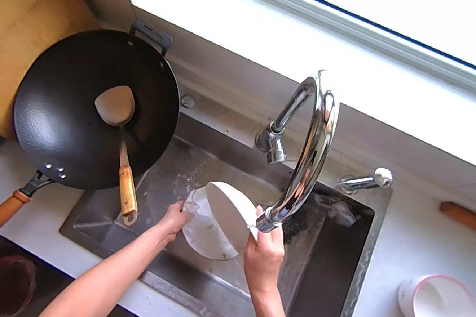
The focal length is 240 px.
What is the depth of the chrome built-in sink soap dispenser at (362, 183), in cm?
51.3
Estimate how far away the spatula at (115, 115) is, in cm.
49.3
